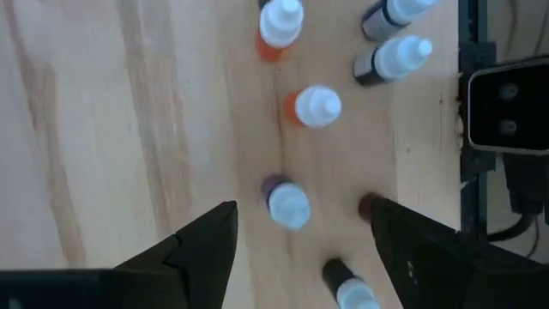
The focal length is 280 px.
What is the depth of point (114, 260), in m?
0.145
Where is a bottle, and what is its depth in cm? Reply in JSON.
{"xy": [383, 65], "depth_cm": 12.5}
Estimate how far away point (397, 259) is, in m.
0.086
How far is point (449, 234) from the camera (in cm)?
7.1
